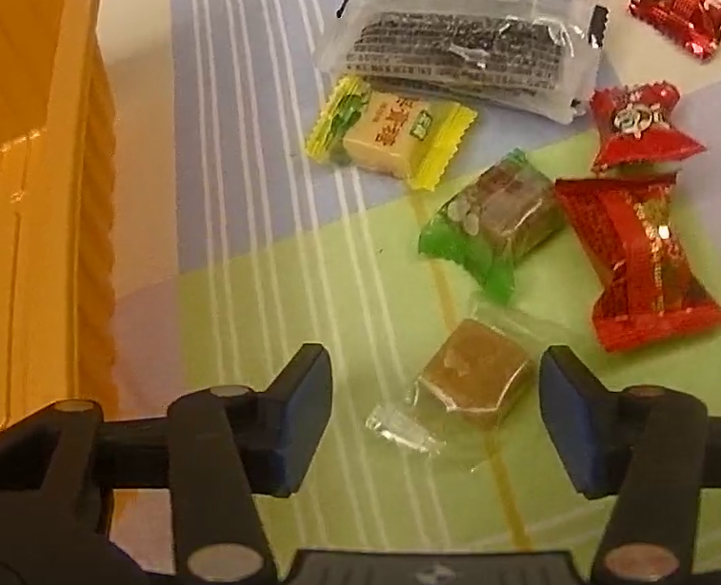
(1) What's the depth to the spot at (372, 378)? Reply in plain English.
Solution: The distance from the camera to the spot at (372, 378) comes out to 18.5 centimetres.
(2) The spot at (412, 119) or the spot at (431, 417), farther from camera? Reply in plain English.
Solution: As for the spot at (412, 119) and the spot at (431, 417), the farther away is the spot at (412, 119).
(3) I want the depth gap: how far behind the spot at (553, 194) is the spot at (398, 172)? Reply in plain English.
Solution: The range offset of the spot at (398, 172) beyond the spot at (553, 194) is 3.0 centimetres.
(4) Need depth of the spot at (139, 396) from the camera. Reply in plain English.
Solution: The distance from the camera to the spot at (139, 396) is 20.1 centimetres.
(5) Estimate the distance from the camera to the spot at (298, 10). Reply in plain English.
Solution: The spot at (298, 10) lies at roughly 25.2 centimetres from the camera.
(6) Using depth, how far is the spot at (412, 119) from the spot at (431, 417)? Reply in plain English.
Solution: Taking depth into account, the spot at (412, 119) and the spot at (431, 417) are 8.6 centimetres apart.
